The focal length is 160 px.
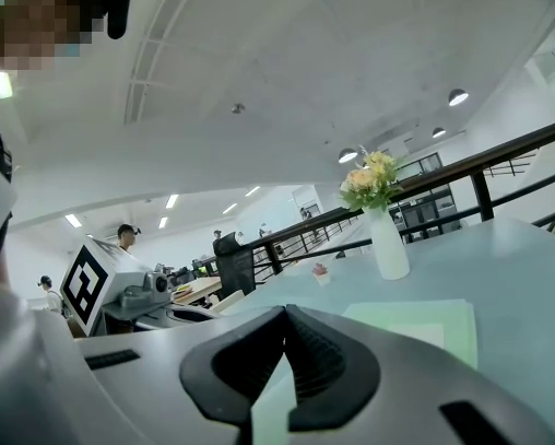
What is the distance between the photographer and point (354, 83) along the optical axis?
8.928ft

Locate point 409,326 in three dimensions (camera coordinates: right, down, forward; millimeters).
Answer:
(215, 173, 197)

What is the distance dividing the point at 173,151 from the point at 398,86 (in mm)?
5120

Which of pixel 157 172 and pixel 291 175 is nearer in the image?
pixel 157 172

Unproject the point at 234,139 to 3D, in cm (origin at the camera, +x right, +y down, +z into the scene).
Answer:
(-87.4, -165.8, 307.1)

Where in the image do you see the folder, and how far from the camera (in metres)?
[420,327], 0.179 metres

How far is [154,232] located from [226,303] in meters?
4.883

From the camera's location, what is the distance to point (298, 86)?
2637mm

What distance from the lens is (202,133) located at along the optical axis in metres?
2.668

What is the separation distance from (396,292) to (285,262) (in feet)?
3.156

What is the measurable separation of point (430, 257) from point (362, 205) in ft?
0.999

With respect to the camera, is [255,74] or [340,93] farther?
[340,93]

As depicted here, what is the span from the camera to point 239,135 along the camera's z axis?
3.132 metres

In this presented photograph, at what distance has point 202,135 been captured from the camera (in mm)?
2675

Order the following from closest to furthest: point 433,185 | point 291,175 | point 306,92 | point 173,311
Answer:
point 173,311, point 433,185, point 306,92, point 291,175

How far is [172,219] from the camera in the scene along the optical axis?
15.453 ft

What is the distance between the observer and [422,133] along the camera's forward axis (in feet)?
12.562

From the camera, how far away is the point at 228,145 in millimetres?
3020
